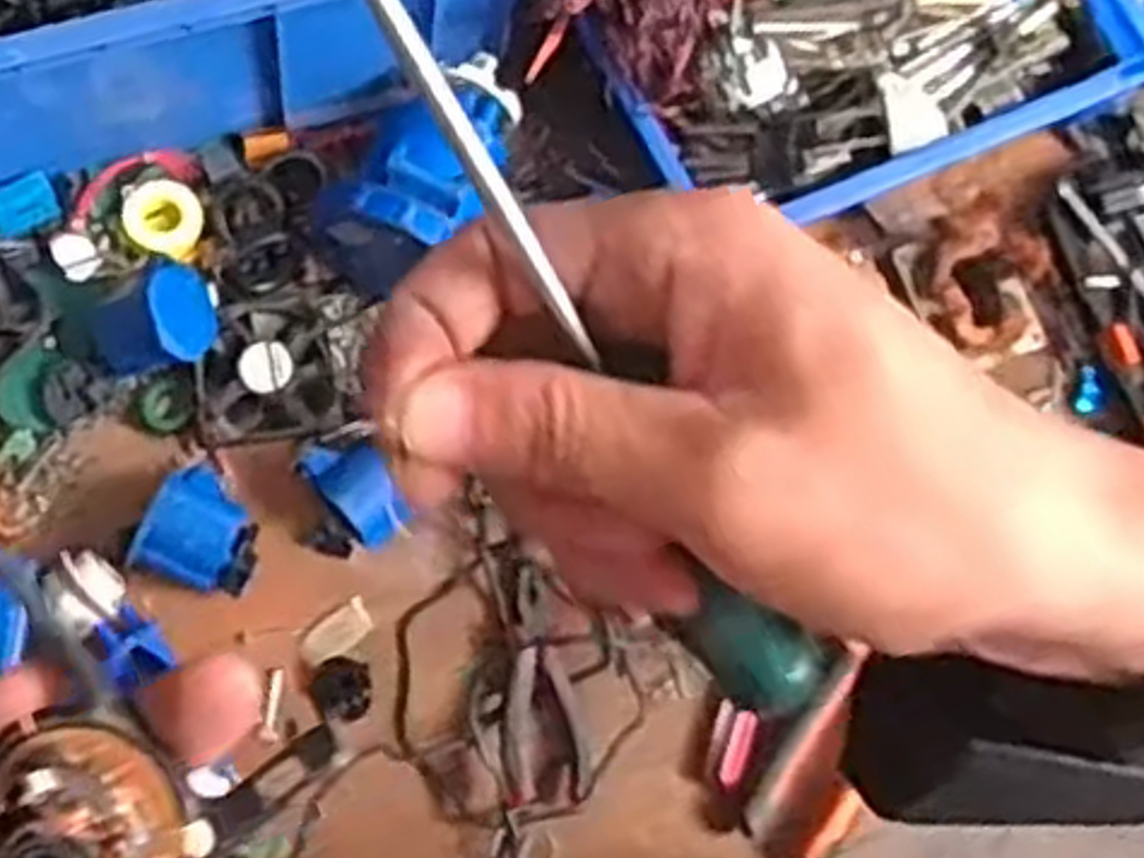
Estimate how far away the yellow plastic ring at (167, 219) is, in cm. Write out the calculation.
Edge pixels: (118, 219), (205, 219)
True span ≈ 5.2 cm
Span in pixels = 205 - 118 = 87 px
Focal length ≈ 1460 px
Distance from the camera = focal length * true span / span in pixels = 1460 * 5.2 / 87 = 87.3 cm
